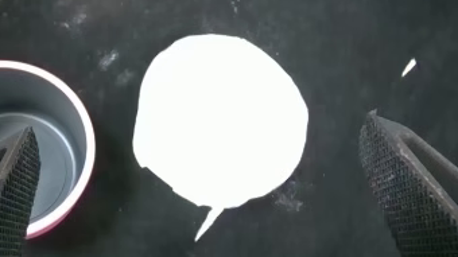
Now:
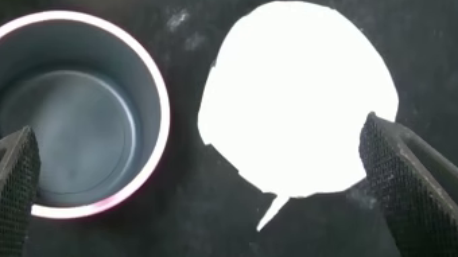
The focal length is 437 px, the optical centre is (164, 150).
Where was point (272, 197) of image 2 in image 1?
[207, 209]
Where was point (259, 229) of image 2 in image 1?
[196, 240]
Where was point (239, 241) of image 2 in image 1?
[178, 252]
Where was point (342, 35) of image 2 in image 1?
[251, 60]
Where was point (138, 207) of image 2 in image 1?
[83, 230]
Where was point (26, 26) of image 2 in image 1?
out of view
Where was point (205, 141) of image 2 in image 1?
[141, 165]
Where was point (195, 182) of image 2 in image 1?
[134, 202]
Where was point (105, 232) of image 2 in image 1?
[53, 254]
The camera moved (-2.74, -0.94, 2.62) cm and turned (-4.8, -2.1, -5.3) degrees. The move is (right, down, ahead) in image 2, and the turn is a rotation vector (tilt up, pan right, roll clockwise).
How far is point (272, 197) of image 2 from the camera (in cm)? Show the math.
In image 1: (207, 209)
Lens distortion: small
With the camera's turn undone = (207, 209) rotated by (4.8, 2.1, 5.3) degrees = (219, 177)
Shift in x = 219 - 272 = -53 px
Pixels from centre = 219 - 164 = 55 px
Depth = (focal length × move right - pixels from centre × move ahead) / shift = (437 × (-2.74) - 55 × 2.62) / (-53) = (-1197.38 - 144.1) / (-53) = -1341.48 / (-53) = 25.3 cm
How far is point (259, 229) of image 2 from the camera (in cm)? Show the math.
In image 1: (196, 240)
Lens distortion: small
With the camera's turn undone = (196, 240) rotated by (4.8, 2.1, 5.3) degrees = (205, 206)
Shift in x = 205 - 259 = -54 px
Pixels from centre = 205 - 164 = 41 px
Depth = (focal length × move right - pixels from centre × move ahead) / shift = (437 × (-2.74) - 41 × 2.62) / (-54) = (-1197.38 - 107.42) / (-54) = -1304.8 / (-54) = 24.2 cm
